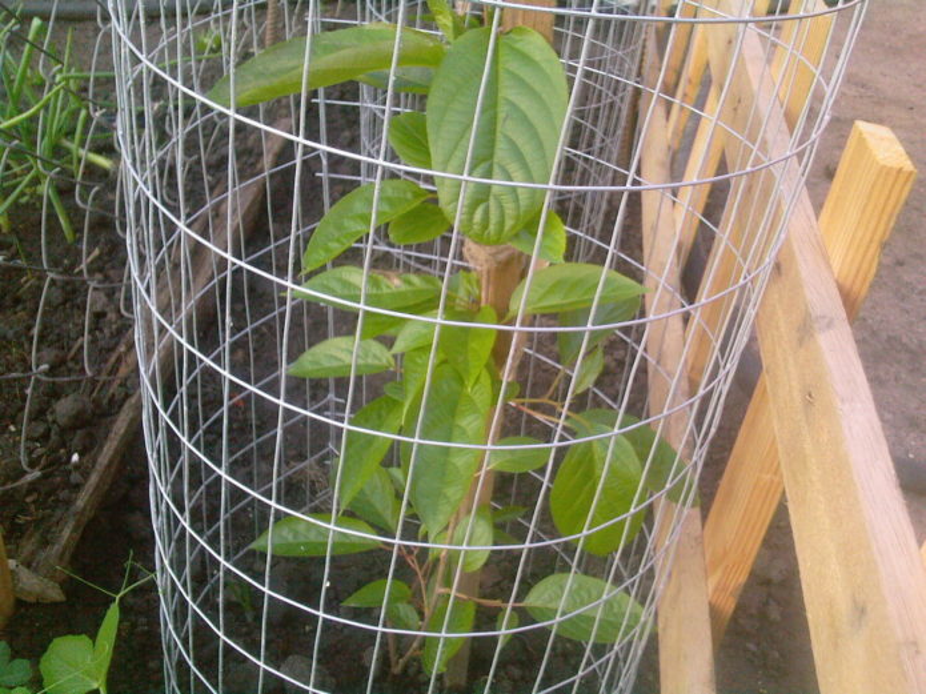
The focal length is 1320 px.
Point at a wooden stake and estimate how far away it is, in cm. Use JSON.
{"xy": [498, 299], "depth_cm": 104.2}
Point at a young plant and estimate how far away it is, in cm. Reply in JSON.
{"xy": [460, 343], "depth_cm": 94.6}
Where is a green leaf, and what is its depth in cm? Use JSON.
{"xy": [327, 63], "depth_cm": 86.1}
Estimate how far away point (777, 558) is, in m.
1.45
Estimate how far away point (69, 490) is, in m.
1.36
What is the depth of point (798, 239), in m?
1.09
